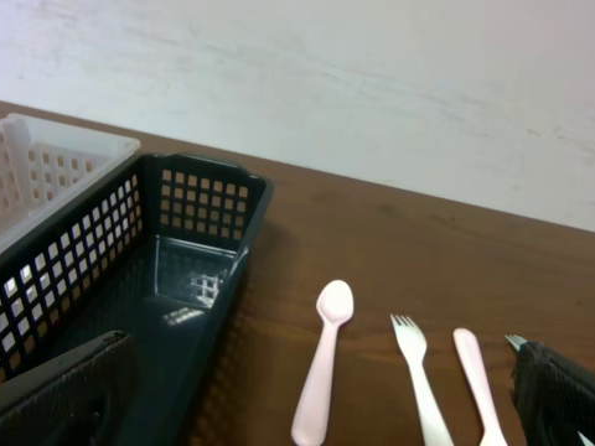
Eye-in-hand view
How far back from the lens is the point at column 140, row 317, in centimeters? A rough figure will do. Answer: 31 cm
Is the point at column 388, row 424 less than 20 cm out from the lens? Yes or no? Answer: no
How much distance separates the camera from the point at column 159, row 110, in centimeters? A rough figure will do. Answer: 58 cm
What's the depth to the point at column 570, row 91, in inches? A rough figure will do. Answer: 20 in
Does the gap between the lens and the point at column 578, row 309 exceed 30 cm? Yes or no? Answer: yes
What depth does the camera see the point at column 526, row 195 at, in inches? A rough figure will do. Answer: 23 in
